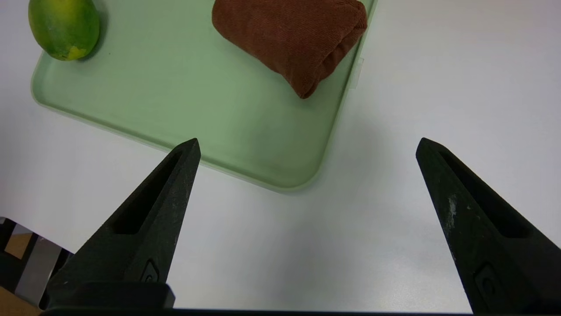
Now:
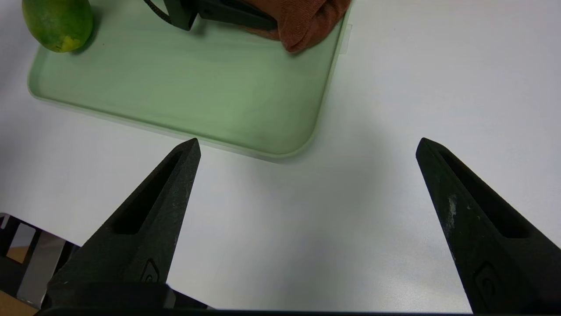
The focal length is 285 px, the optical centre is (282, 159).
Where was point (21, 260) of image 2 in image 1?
[20, 257]
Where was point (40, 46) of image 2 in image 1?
[45, 53]
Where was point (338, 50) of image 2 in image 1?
[348, 85]
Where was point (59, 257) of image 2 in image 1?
[58, 256]
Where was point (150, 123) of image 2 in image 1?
[155, 141]
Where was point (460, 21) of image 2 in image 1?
[472, 67]
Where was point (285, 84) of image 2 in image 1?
[293, 114]
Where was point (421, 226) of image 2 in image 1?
[418, 270]
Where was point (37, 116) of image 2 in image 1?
[40, 122]
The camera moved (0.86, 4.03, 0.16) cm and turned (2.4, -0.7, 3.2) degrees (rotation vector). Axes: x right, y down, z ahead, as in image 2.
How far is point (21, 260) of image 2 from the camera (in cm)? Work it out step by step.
In image 1: (20, 257)
Lens distortion: small
With the camera's turn undone = (20, 257) rotated by (-2.4, 0.7, -3.2) degrees = (28, 284)
Disparity in y = 284 - 260 = 24 px
Pixels from centre = 284 - 159 = 125 px
Depth = (focal length * move down - pixels from centre * move ahead) / disparity = (285 * 4.03 - 125 * 0.16) / 24 = (1148.55 - 20) / 24 = 1128.55 / 24 = 47.0 cm
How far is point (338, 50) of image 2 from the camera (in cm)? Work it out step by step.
In image 1: (348, 85)
Lens distortion: small
With the camera's turn undone = (348, 85) rotated by (-2.4, 0.7, -3.2) degrees = (347, 94)
Disparity in y = 94 - 50 = 44 px
Pixels from centre = 94 - 159 = -65 px
Depth = (focal length * move down - pixels from centre * move ahead) / disparity = (285 * 4.03 - (-65) * 0.16) / 44 = (1148.55 - (-10.4)) / 44 = 1158.95 / 44 = 26.3 cm
